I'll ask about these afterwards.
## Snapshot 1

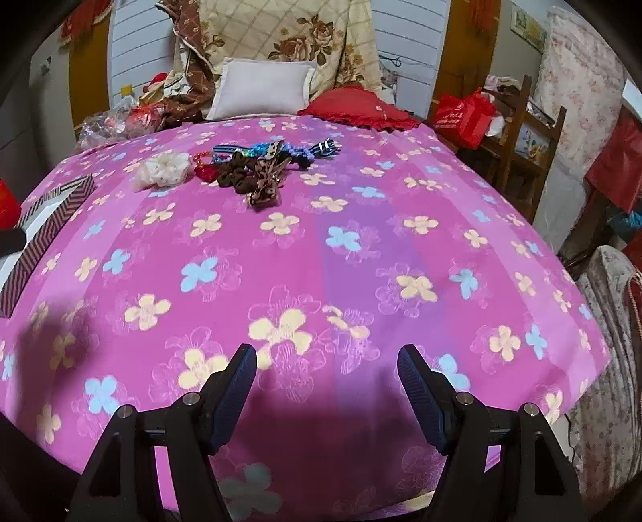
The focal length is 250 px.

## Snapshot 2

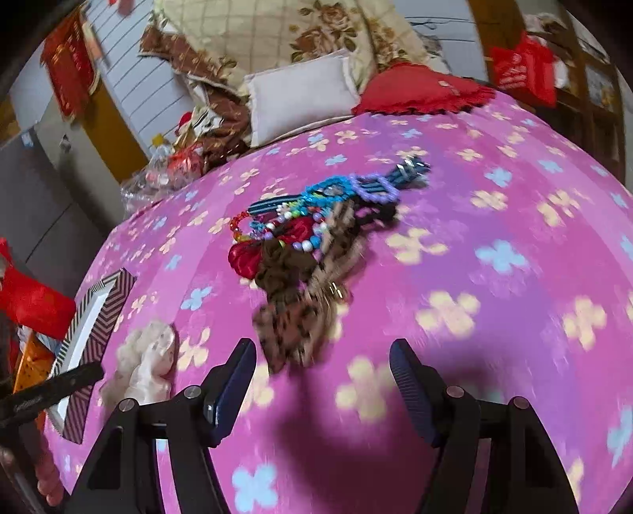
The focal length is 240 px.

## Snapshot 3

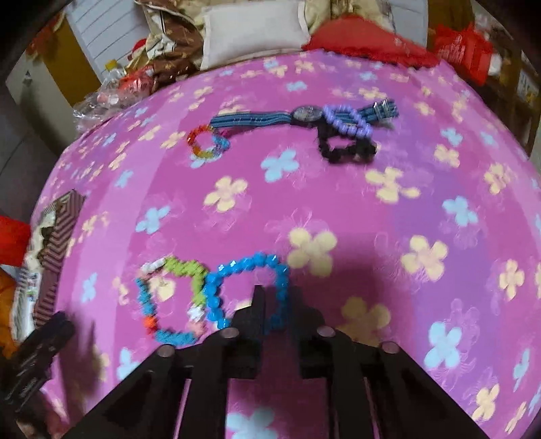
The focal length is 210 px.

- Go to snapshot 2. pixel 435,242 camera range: 19.2 centimeters.
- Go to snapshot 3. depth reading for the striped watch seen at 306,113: 21.0 centimeters.
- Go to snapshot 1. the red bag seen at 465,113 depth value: 80.9 centimeters.
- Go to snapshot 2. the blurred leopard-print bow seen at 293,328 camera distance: 15.4 centimeters.
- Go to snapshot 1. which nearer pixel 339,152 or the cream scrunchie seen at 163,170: The cream scrunchie seen at 163,170.
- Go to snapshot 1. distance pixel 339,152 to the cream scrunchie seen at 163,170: 32.7 centimeters.
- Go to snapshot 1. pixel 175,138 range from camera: 50.4 centimeters.
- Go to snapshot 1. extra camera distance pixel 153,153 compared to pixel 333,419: 28.9 centimeters.
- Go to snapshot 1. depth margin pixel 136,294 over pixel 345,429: 4.7 centimeters.
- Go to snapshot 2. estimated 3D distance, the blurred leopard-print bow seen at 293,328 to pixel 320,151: 37.8 centimeters.
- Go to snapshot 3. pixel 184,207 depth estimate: 19.1 centimeters.
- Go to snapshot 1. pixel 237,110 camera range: 75.3 centimeters.
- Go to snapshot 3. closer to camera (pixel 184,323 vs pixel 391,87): Pixel 184,323.
